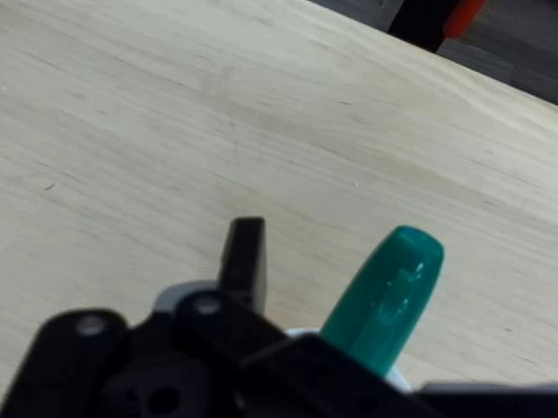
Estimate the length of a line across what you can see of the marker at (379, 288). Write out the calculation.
True size ≈ 1.9 cm
Edges: (356, 274), (421, 315)
Size in the image = √((421 - 356)² + (315 - 274)²) = 77 px
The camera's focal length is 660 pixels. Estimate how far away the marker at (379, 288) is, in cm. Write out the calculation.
Distance = focal length · true size / size in the image = 660 · 1.9 / 77 = 16.3 cm
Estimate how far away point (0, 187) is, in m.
0.271
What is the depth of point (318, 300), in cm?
28.0
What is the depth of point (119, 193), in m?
0.280
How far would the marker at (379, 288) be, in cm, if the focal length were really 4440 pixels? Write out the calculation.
Distance = focal length · true size / size in the image = 4440 · 1.9 / 77 = 109.6 cm
